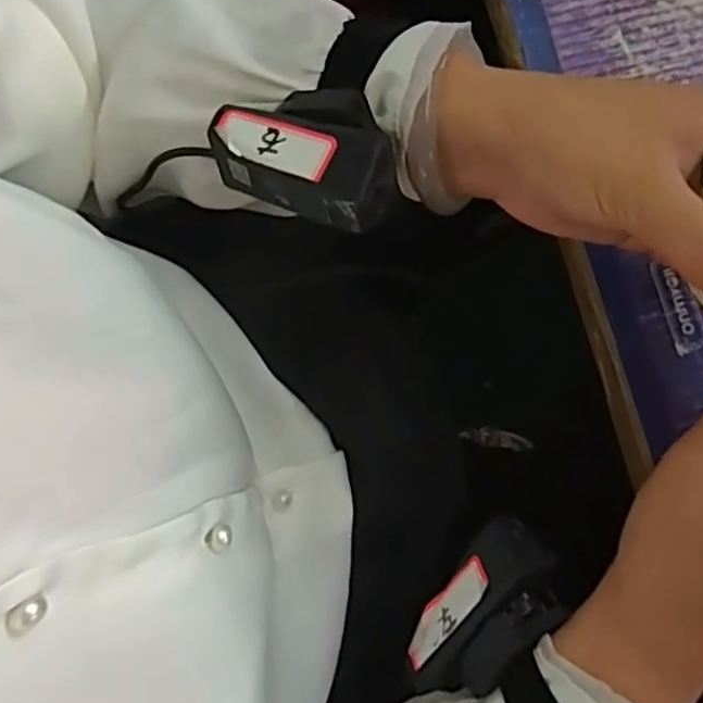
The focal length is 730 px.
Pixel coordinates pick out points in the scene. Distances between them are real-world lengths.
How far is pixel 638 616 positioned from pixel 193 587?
147 mm

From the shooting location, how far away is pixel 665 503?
0.243 m

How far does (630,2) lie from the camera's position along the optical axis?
0.345 metres

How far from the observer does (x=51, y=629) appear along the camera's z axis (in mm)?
224

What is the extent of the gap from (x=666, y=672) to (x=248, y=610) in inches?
5.74

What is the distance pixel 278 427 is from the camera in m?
0.355

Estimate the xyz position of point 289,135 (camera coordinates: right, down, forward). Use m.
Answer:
(-0.021, -0.077, 0.251)

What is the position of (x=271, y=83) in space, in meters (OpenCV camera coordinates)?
(-0.030, -0.104, 0.272)

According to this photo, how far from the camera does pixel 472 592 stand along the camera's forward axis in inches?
11.61

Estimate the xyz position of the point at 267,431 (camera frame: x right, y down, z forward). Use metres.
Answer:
(-0.036, 0.034, 0.353)

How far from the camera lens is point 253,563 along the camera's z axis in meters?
0.293

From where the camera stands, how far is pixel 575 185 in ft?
0.759

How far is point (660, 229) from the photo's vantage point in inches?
8.52

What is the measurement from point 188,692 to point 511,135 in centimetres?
20.4

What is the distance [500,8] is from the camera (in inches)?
13.99
